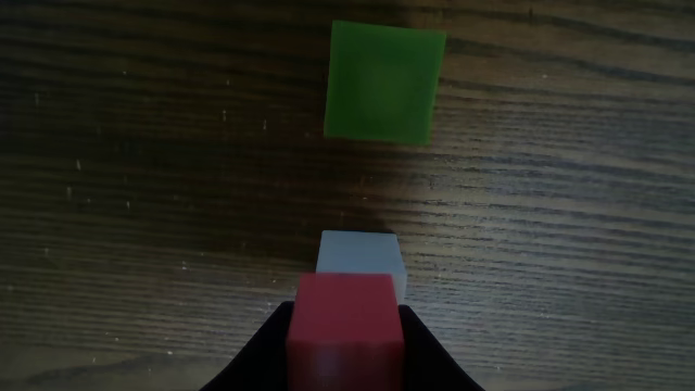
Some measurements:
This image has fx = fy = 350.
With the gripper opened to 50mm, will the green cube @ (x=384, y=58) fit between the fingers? Yes
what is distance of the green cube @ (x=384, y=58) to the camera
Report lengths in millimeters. 80
